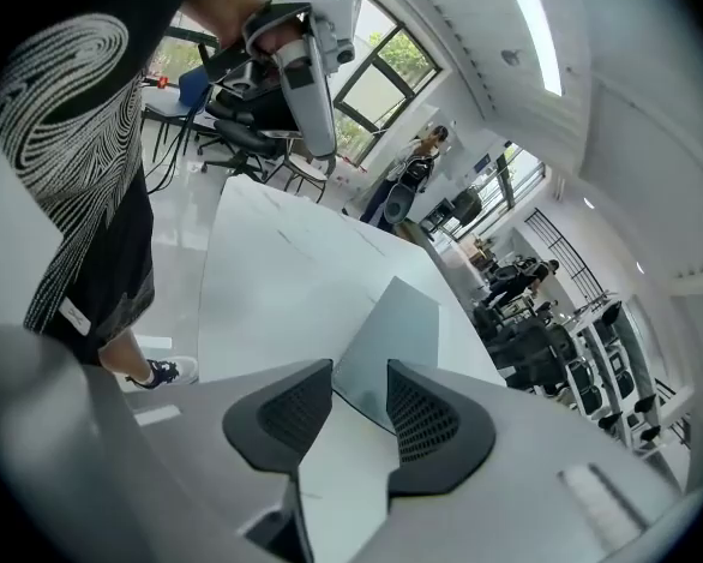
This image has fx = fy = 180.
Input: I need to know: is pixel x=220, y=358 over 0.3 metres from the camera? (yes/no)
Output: no
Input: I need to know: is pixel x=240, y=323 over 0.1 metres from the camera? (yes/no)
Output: yes
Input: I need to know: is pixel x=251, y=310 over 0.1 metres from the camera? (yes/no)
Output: yes
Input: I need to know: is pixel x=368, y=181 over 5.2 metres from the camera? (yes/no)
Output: no
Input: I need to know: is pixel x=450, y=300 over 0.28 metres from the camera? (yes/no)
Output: yes
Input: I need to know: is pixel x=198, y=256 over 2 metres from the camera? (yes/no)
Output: no
